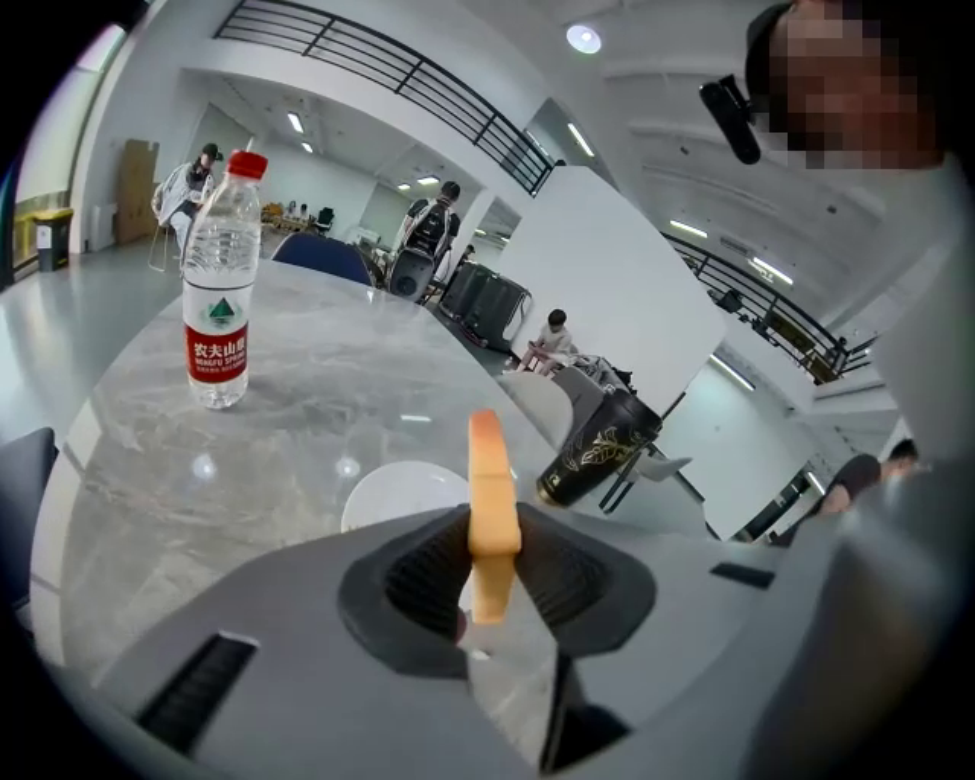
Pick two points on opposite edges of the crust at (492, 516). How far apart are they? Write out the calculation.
Actual span ≈ 2.1 cm
Edge pixels: (469, 516), (517, 516)
Span in pixels = 517 - 469 = 48 px
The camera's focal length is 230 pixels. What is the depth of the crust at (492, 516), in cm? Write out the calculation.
Distance from the camera = focal length × actual span / span in pixels = 230 × 2.1 / 48 = 10.1 cm
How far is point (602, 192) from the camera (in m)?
2.631
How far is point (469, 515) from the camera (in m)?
0.099
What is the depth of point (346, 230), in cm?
517.5
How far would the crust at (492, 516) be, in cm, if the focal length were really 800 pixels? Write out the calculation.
Distance from the camera = focal length × actual span / span in pixels = 800 × 2.1 / 48 = 35.0 cm
